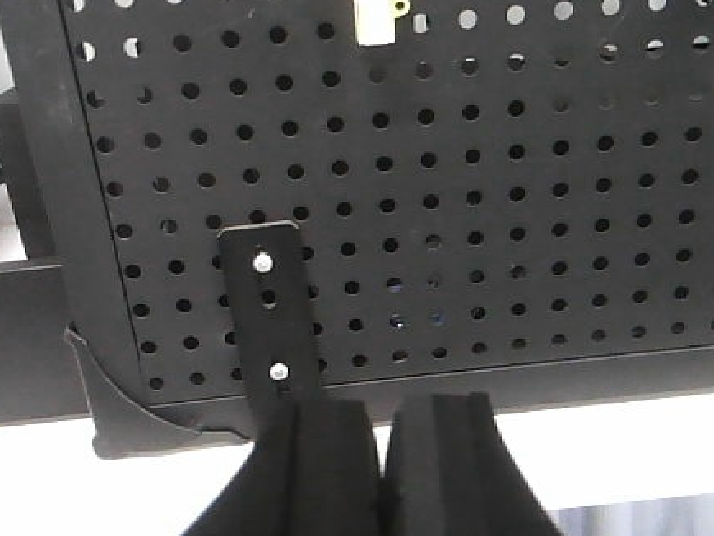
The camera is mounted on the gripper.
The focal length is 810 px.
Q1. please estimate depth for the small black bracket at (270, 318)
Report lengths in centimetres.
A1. Estimated at 30.9 centimetres.

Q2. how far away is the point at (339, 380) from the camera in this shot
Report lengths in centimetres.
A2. 32.5 centimetres from the camera.

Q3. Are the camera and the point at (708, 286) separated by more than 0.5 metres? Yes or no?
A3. No.

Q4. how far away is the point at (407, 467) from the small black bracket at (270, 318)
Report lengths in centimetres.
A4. It's about 22.0 centimetres.

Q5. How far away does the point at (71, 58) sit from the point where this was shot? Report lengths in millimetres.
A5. Somewhere near 271 millimetres.

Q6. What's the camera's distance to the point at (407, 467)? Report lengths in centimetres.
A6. It's about 9.2 centimetres away.

